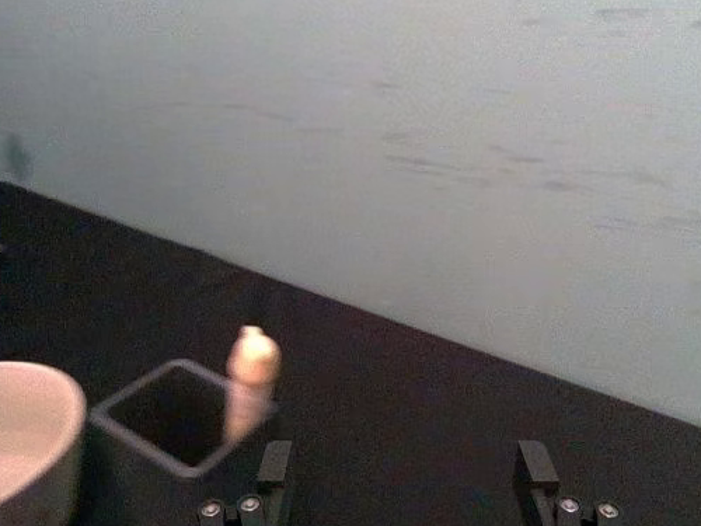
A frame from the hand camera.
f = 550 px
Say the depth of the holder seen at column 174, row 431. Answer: 27.8 cm.
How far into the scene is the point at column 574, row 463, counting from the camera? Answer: 37.8 cm.
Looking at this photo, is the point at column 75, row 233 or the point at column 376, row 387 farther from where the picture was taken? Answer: The point at column 75, row 233.
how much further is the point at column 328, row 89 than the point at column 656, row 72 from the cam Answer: 14.3 cm.
